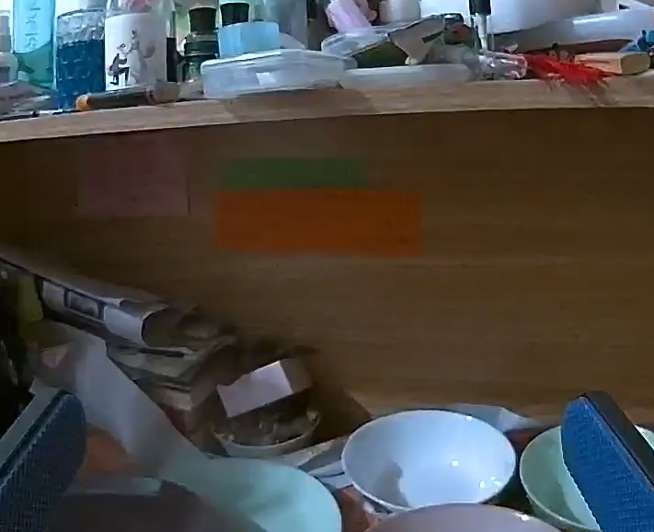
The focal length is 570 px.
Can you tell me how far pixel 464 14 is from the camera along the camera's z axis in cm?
31.0

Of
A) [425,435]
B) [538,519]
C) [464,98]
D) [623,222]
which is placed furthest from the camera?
[425,435]

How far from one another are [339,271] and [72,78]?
0.997ft

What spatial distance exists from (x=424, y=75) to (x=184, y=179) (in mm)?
352

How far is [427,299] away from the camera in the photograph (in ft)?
1.76

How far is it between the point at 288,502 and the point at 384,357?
0.573 feet

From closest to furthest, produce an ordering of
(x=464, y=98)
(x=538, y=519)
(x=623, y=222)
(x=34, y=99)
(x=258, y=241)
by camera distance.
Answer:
1. (x=464, y=98)
2. (x=538, y=519)
3. (x=34, y=99)
4. (x=623, y=222)
5. (x=258, y=241)

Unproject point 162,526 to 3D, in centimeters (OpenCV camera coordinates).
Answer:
(-12.8, 20.6, 40.0)

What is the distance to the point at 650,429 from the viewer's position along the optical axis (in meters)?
0.49

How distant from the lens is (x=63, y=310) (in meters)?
0.49

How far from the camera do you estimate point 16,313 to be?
0.45 m

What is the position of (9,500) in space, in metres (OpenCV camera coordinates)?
(-0.048, 0.037, 0.072)

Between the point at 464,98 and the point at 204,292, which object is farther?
the point at 204,292

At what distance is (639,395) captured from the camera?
50.0 cm

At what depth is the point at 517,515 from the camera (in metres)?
0.36

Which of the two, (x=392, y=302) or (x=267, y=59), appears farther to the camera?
(x=392, y=302)

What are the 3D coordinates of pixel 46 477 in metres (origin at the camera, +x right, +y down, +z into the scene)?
(-0.047, 0.036, 0.083)

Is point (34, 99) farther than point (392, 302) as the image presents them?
No

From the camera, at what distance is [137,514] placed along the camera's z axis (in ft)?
1.35

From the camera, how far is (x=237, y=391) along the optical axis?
527 millimetres

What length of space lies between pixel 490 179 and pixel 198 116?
0.28m

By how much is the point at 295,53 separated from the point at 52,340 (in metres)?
0.36

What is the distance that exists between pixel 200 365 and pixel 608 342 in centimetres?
39.0
